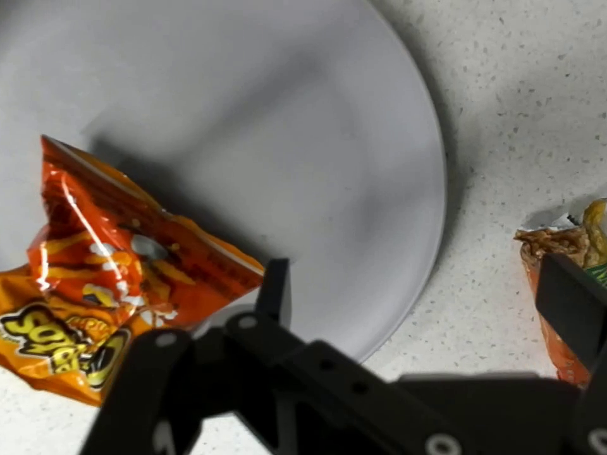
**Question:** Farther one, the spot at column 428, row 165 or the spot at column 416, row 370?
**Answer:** spot at column 416, row 370

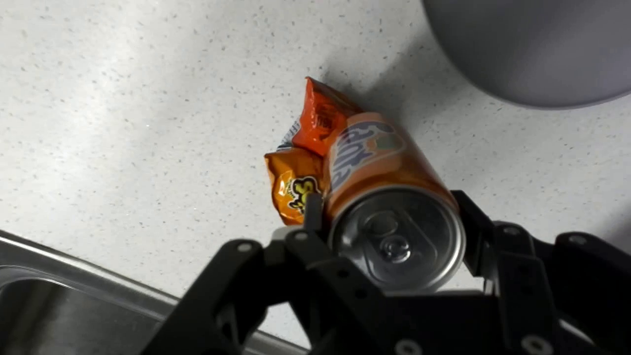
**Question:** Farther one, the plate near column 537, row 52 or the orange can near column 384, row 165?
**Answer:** plate

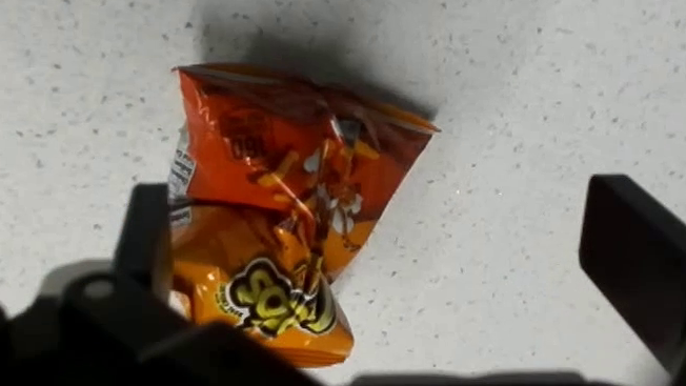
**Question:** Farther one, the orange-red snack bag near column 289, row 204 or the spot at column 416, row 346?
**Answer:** spot at column 416, row 346

